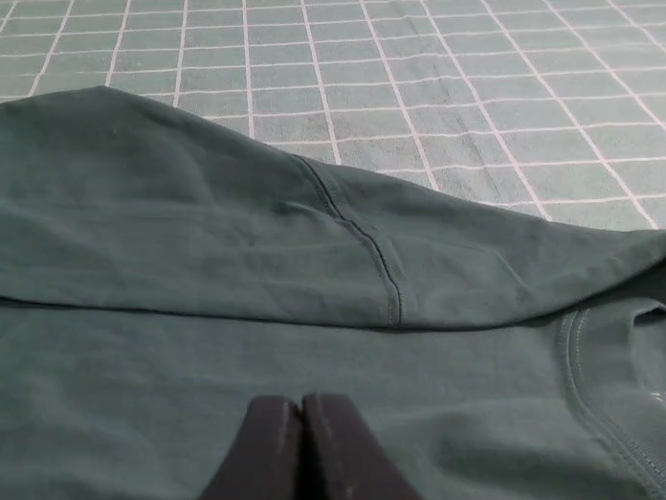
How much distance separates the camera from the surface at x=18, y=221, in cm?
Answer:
42.7 cm
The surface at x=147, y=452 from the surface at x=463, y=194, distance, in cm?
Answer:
22.4 cm
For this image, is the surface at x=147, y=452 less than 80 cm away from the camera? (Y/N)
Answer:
Y
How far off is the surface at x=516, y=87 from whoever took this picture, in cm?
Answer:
56.9 cm
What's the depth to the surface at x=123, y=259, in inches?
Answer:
16.0 in
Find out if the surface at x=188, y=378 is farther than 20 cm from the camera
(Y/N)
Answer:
Y
